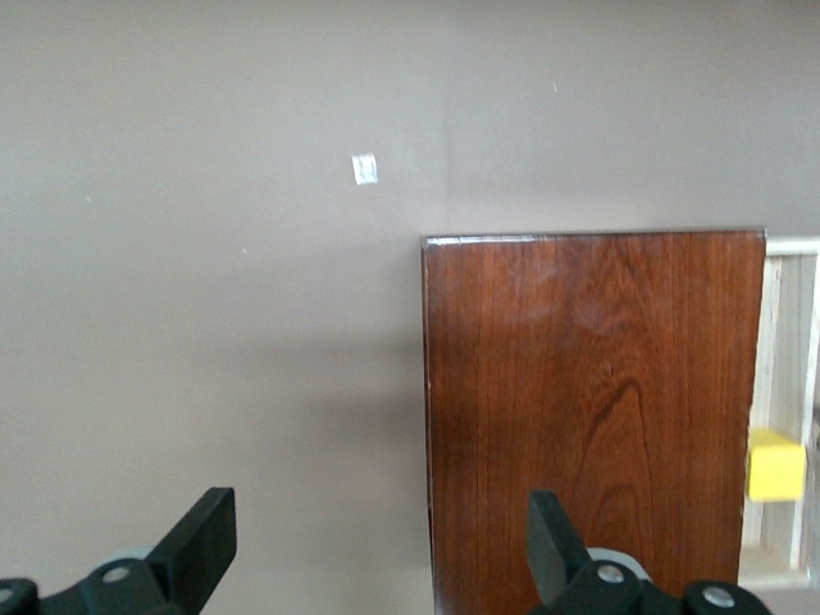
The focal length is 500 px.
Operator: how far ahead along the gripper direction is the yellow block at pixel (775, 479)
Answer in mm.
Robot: 272
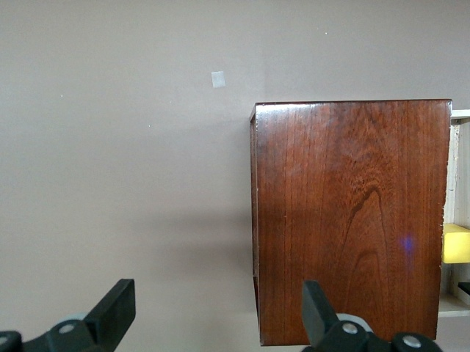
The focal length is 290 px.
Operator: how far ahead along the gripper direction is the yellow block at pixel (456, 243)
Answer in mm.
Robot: 266
